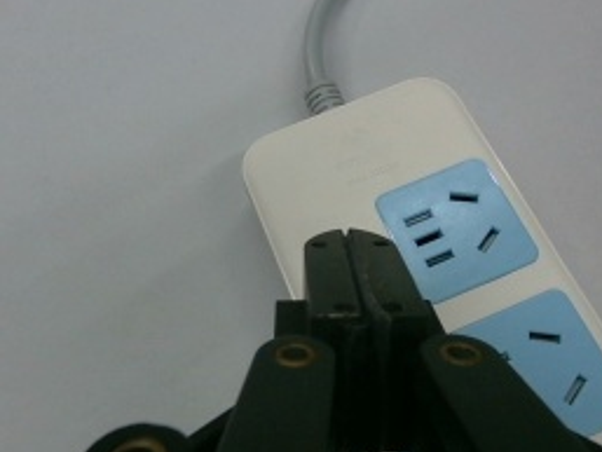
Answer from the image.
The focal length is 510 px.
Of the spot at pixel <600, 209> and the power strip at <462, 247>, nearest the camera position is the power strip at <462, 247>.
Of the spot at pixel <467, 52> and the spot at pixel <324, 101>, nearest the camera position is the spot at pixel <324, 101>.
Of the spot at pixel <186, 66> and the spot at pixel <17, 289>, nearest the camera position is the spot at pixel <17, 289>.
